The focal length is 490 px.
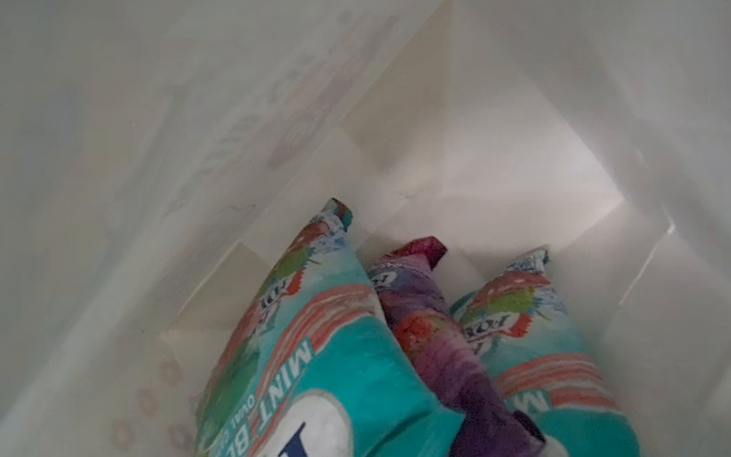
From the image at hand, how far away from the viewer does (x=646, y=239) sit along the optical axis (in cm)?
21.3

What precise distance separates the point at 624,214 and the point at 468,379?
11.7 centimetres

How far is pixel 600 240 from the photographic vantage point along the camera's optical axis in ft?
0.734

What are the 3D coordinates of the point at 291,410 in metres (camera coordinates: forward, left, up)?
(0.150, 0.024, -0.054)

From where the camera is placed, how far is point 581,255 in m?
0.226

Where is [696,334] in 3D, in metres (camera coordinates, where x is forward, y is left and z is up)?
(0.186, -0.121, -0.037)

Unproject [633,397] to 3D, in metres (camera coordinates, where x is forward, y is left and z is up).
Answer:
(0.189, -0.102, -0.061)

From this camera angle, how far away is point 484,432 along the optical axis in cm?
13.4

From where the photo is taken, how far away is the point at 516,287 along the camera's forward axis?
0.732 feet

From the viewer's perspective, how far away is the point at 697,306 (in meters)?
0.189

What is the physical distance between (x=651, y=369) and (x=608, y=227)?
6.1cm

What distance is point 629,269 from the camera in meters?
0.211

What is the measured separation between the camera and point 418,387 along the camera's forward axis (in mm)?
141

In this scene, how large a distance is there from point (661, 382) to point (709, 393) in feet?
0.049

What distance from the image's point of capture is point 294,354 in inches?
6.34
